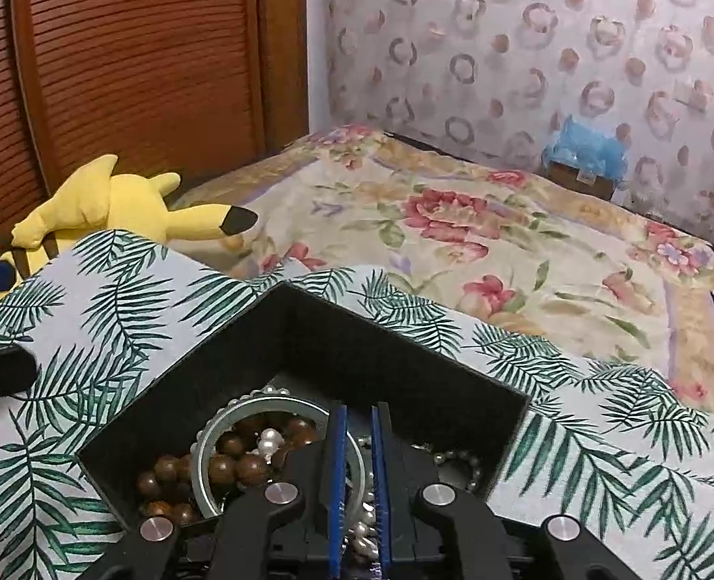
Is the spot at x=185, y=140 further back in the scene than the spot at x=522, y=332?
yes

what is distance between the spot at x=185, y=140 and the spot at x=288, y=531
44.5 inches

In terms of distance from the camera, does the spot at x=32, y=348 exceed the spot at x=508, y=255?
no

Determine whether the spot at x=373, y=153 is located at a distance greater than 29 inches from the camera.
yes

